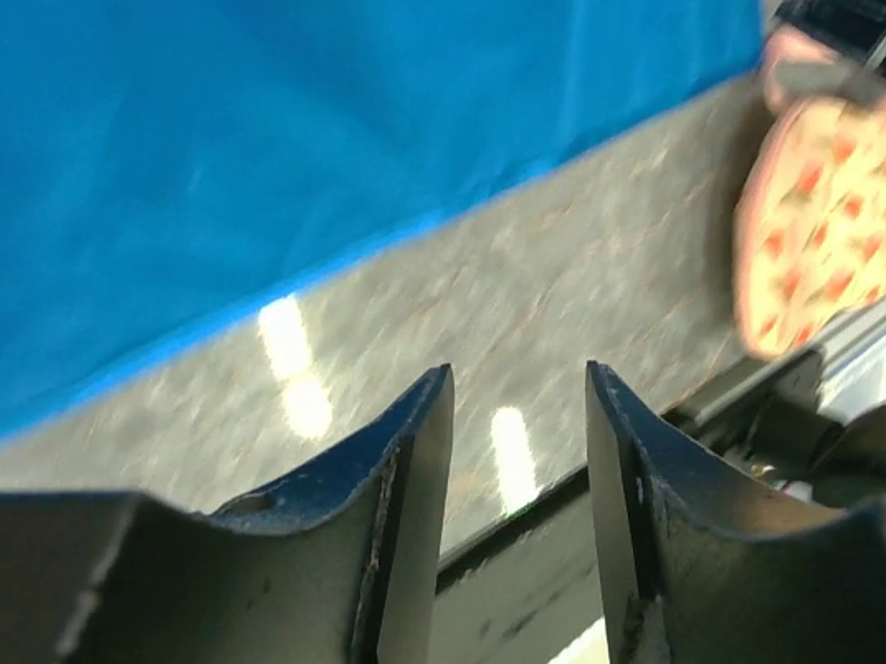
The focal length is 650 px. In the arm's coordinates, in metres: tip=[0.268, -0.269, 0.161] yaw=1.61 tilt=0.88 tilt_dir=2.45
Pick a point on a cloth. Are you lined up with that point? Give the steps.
Cloth: at (245, 93)
Spot straight below the gripper: (287, 270)
Error right in the picture ≈ -0.010 m
Error up in the picture ≈ 0.069 m
Picture right, in the arm's axes = (cos(yaw), sin(yaw)) = (cos(1.61), sin(1.61)) = (-0.039, 0.999)
Picture up, in the arm's axes = (-sin(yaw), cos(yaw)) = (-0.999, -0.039)
Move = error right × picture right + error up × picture up = -0.010 × (-0.039, 0.999) + 0.069 × (-0.999, -0.039) = (-0.069, -0.013) m
New position = tip + move = (0.268, -0.269) + (-0.069, -0.013) = (0.199, -0.282) m
Distance to move = √((-0.069)² + (-0.013)²) = 0.070 m
Lined up (within 0.02 m)? 0.070 ≥ 0.02, so no
